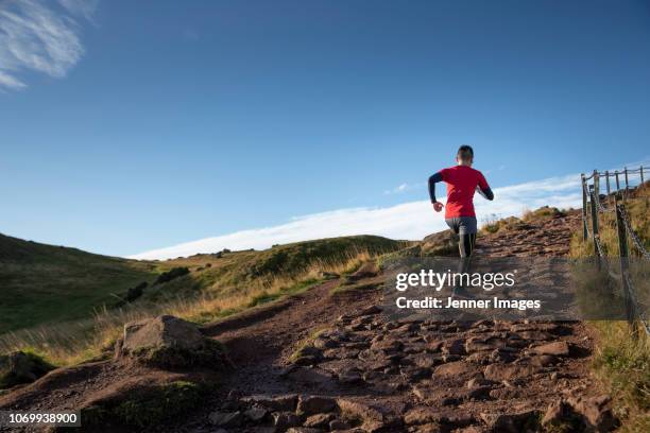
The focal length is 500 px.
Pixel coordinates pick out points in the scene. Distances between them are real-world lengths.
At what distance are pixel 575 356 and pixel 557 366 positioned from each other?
0.43 meters

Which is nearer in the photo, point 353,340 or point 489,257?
point 353,340

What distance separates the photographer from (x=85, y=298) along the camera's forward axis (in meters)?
38.3

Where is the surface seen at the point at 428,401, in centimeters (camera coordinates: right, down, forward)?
(115, 205, 549)

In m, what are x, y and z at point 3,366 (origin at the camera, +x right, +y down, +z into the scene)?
(-5.33, 2.49, 8.22)

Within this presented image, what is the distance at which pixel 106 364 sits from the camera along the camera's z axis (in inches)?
318

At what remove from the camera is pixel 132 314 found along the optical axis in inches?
680

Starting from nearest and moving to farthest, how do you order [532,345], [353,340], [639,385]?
[639,385]
[532,345]
[353,340]

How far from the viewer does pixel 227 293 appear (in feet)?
89.8

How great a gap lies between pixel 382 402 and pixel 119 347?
5.06 m

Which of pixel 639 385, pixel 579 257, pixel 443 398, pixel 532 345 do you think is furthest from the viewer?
pixel 579 257

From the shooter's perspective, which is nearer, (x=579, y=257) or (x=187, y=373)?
(x=187, y=373)

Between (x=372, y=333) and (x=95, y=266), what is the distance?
173ft

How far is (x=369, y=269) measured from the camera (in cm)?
1504

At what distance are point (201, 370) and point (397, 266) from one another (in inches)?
297

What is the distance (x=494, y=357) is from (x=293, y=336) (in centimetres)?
409

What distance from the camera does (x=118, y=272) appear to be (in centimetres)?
5266

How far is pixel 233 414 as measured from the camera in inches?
235

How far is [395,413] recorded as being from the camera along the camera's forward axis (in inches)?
207

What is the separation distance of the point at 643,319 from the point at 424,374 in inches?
101

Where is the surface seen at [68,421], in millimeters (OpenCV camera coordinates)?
(-3096, 2481, 5977)

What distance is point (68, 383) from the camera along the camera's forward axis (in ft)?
24.6
